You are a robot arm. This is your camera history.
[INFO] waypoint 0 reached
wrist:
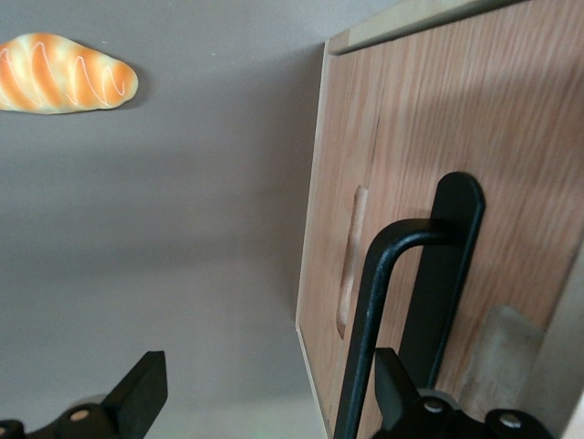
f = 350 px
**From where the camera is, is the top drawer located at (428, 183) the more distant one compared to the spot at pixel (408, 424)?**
Yes.

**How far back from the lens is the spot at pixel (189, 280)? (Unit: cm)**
Roughly 41.8 centimetres.

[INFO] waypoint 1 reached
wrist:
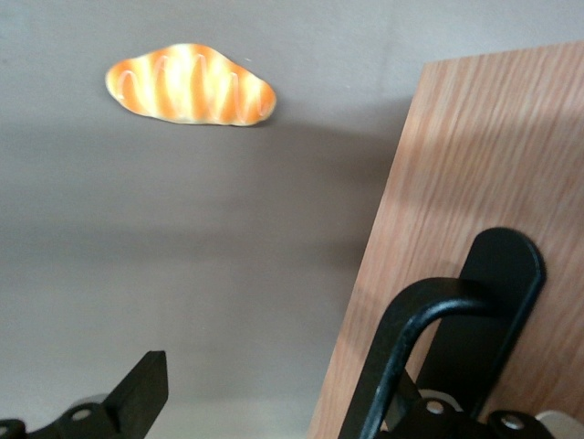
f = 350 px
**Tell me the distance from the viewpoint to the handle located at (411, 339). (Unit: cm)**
Roughly 11.6 centimetres.

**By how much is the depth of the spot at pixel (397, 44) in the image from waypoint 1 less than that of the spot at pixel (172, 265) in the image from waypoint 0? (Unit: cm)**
7.3 centimetres.

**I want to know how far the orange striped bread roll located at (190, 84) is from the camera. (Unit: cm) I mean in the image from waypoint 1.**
Roughly 28.0 centimetres.

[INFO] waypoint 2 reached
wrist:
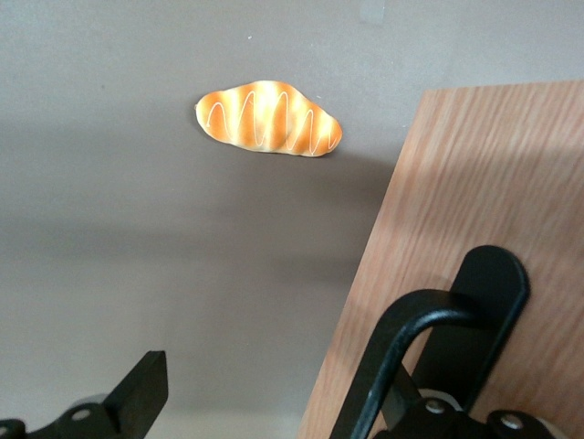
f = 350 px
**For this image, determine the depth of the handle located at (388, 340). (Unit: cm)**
Roughly 12.1 centimetres.

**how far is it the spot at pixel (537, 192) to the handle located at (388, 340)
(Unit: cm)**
Roughly 7.1 centimetres.

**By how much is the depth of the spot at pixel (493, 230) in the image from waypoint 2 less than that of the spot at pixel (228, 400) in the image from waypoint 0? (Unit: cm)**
36.3 centimetres.

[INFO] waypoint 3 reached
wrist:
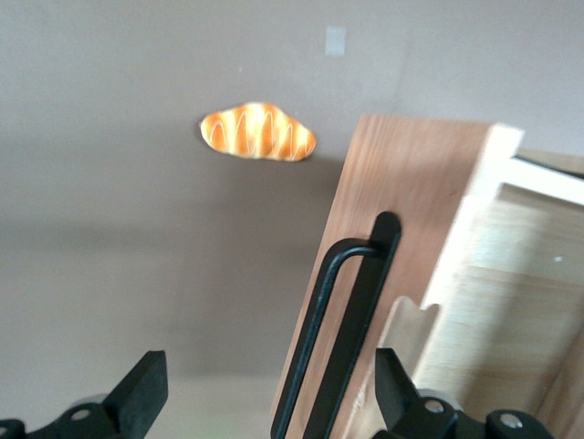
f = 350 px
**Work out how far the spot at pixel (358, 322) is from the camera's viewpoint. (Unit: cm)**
Roughly 21.6 centimetres.

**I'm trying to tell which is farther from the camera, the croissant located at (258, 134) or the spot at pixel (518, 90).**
The spot at pixel (518, 90).

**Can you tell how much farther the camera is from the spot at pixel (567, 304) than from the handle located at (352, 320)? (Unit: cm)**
Roughly 12.5 centimetres.

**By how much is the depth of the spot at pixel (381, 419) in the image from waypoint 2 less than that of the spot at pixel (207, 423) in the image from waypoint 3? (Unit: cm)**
40.0 centimetres.

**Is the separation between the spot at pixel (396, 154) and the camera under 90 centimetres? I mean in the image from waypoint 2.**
Yes.

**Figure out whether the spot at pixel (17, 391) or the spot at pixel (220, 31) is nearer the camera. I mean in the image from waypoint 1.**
The spot at pixel (220, 31).

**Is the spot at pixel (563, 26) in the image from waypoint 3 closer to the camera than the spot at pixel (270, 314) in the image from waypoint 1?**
No.

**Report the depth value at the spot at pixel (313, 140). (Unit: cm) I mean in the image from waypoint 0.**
Roughly 38.4 centimetres.

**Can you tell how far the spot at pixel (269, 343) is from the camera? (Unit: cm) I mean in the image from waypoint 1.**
Roughly 42.7 centimetres.

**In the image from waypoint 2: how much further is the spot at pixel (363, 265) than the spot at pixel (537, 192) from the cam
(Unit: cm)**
Roughly 9.4 centimetres.

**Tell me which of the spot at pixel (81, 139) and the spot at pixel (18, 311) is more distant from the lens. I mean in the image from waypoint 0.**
The spot at pixel (18, 311).

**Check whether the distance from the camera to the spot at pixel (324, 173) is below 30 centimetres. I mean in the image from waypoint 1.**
No.

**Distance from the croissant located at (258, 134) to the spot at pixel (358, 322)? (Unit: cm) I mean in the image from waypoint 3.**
Roughly 25.4 centimetres.

